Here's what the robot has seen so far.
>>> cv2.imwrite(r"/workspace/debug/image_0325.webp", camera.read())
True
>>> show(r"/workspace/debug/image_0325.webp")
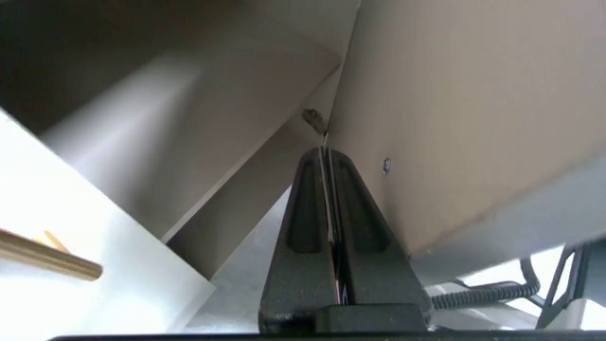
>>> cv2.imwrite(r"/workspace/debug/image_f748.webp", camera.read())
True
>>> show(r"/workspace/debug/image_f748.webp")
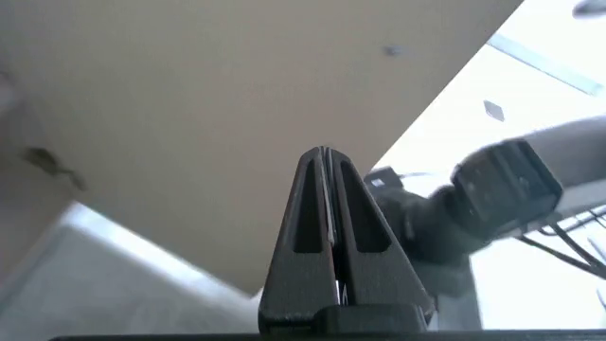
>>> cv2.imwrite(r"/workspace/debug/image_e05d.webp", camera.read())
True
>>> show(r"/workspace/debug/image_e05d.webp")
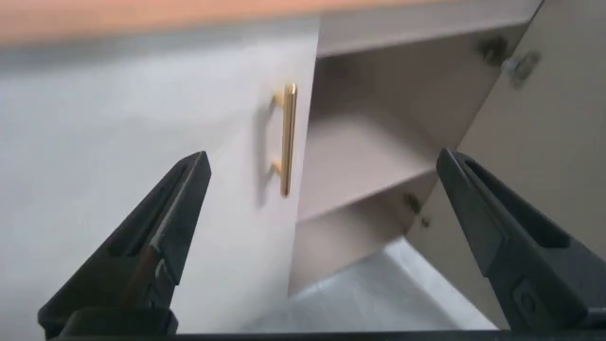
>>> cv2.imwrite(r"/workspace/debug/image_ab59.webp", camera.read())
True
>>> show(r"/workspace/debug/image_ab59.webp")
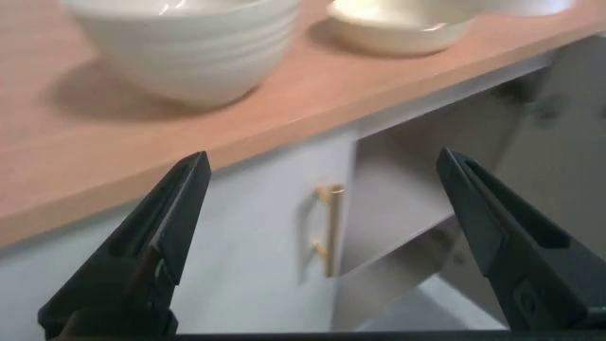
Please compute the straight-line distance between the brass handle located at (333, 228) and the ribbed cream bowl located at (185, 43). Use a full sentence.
As the crow flies, the brass handle located at (333, 228) to the ribbed cream bowl located at (185, 43) is 0.244 metres.
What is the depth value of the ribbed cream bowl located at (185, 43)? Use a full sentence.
The photo places the ribbed cream bowl located at (185, 43) at a depth of 0.174 metres.
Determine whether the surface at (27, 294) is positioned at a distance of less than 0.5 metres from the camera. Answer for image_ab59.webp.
yes
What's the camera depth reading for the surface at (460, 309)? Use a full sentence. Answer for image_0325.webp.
Along the camera's viewing axis, the surface at (460, 309) is 0.523 metres out.
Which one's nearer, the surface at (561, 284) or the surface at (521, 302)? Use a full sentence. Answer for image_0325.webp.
When the surface at (561, 284) and the surface at (521, 302) are compared by distance to the camera, the closer is the surface at (561, 284).
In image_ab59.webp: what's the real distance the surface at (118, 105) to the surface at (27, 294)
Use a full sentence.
The 3D distance between the surface at (118, 105) and the surface at (27, 294) comes to 0.147 metres.
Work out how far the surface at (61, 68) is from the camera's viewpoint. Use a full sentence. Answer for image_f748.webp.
The distance between the lens and the surface at (61, 68) is 0.381 metres.
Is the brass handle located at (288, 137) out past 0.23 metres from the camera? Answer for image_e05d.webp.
yes
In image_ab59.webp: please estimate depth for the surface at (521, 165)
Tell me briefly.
The depth of the surface at (521, 165) is 0.581 metres.
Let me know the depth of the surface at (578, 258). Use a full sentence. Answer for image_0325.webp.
The surface at (578, 258) has a depth from the camera of 0.352 metres.
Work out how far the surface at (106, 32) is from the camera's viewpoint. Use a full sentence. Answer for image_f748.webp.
Seen from the camera, the surface at (106, 32) lies at a depth of 0.327 metres.
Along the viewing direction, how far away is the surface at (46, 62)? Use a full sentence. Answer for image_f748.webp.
The distance from the camera to the surface at (46, 62) is 0.380 metres.
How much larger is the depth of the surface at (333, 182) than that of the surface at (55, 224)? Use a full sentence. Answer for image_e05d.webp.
With the surface at (55, 224) set to zero depth, the surface at (333, 182) sits at 0.337 metres.
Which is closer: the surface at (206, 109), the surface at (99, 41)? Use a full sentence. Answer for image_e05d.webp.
Between the surface at (206, 109) and the surface at (99, 41), the one closer to the camera is the surface at (99, 41).
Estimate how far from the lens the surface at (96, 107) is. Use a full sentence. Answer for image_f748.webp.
The surface at (96, 107) has a depth from the camera of 0.410 metres.
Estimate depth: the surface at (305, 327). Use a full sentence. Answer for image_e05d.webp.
Along the camera's viewing axis, the surface at (305, 327) is 0.767 metres out.
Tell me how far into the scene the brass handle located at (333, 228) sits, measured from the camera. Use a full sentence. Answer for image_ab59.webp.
The brass handle located at (333, 228) sits 0.350 metres from the camera.
